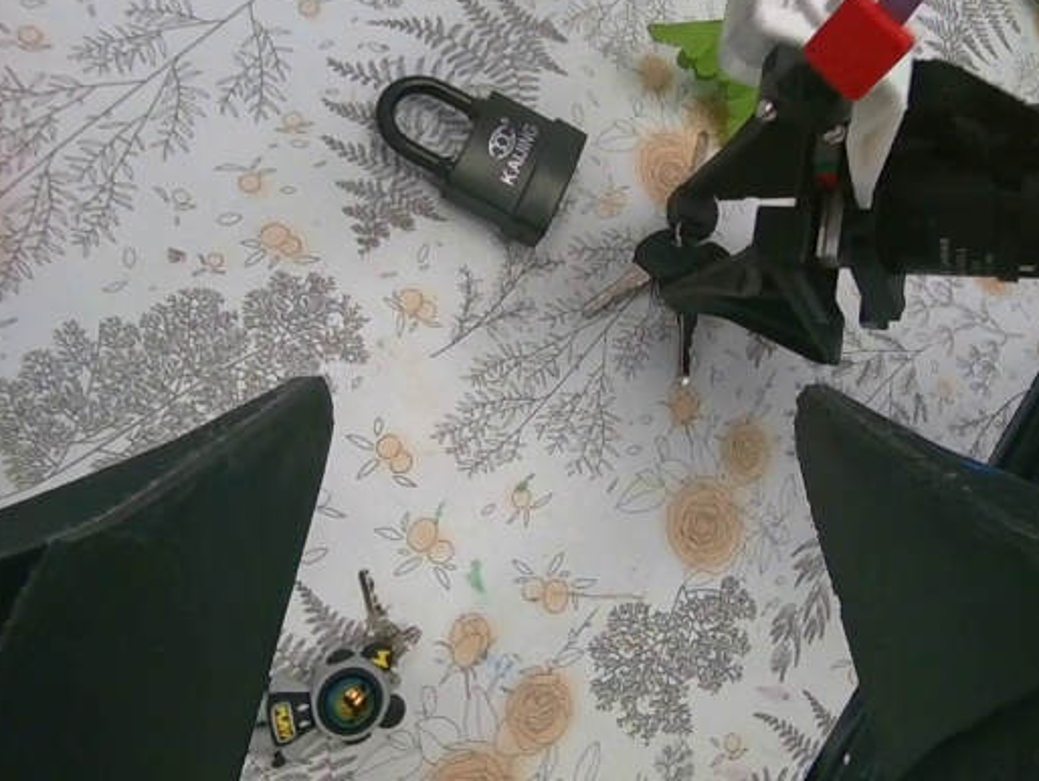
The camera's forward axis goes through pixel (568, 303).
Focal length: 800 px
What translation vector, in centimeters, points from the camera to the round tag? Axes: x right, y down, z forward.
(-7.6, 13.4, 26.6)
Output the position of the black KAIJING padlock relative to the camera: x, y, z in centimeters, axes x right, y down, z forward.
(-3.5, -6.0, 33.4)
